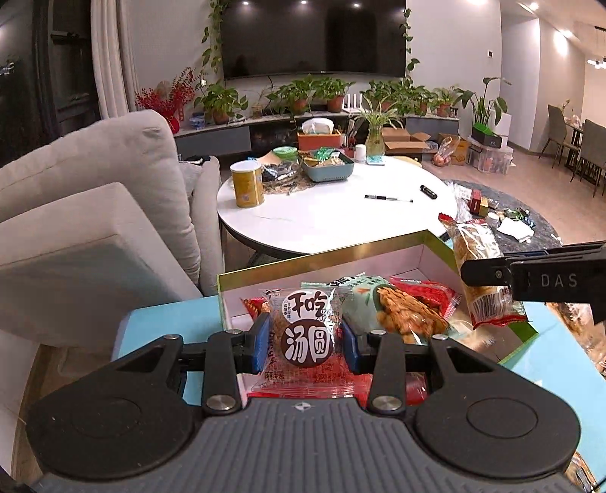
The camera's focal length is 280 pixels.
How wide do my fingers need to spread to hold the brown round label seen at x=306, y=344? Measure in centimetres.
2.5
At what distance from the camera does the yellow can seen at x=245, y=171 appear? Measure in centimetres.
72.6
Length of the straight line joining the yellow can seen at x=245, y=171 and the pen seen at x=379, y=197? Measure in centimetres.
39.0
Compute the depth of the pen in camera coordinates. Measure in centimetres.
80.1
